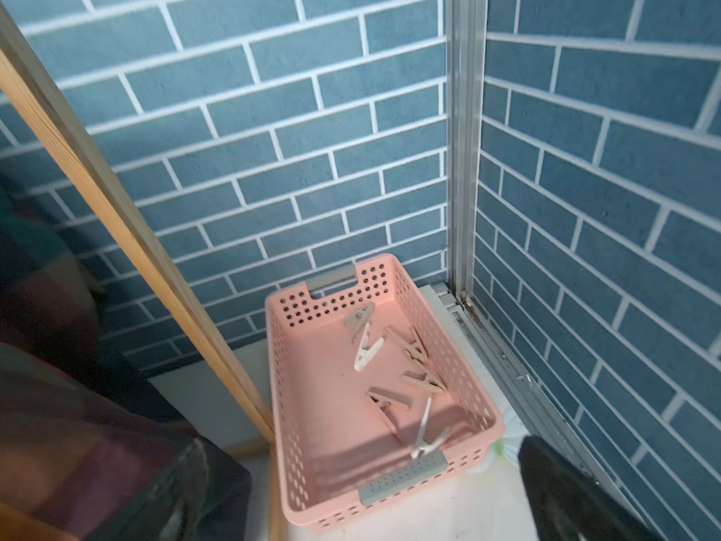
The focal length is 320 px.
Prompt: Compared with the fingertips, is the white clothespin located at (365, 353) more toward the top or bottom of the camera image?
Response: Top.

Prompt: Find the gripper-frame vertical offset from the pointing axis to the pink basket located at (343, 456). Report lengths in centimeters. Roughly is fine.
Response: Down by 26 cm.

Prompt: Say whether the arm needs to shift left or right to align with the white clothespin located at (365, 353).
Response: Right.

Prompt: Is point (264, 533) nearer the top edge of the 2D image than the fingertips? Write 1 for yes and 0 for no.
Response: 0.

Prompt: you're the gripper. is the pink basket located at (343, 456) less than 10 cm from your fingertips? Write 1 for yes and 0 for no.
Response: 0

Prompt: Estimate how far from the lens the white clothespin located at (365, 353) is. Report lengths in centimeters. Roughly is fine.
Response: 47 cm.

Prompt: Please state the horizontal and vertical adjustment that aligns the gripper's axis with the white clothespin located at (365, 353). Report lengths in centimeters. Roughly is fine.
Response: Right by 1 cm and down by 22 cm.

